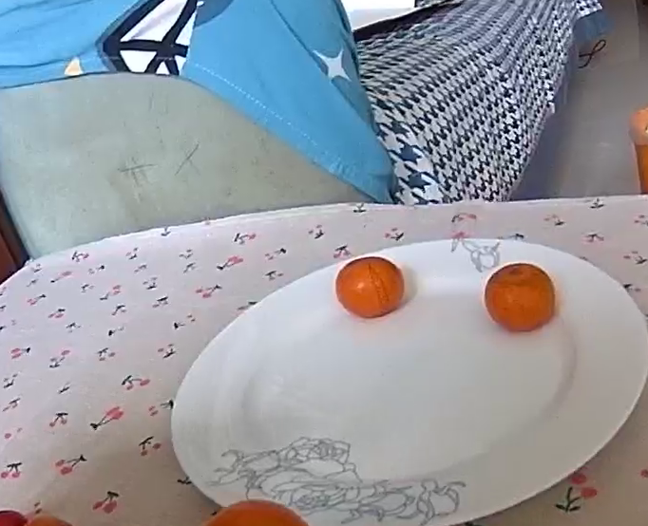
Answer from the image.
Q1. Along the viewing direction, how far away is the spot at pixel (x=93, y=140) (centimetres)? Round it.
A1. about 52 centimetres

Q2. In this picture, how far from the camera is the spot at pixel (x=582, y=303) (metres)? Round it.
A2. about 0.30 metres

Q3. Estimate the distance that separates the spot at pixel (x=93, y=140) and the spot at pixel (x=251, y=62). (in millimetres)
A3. about 153 millimetres

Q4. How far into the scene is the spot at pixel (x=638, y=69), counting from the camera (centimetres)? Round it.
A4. about 191 centimetres

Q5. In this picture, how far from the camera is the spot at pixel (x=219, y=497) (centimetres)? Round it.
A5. about 24 centimetres

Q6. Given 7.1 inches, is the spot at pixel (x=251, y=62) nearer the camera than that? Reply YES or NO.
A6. NO

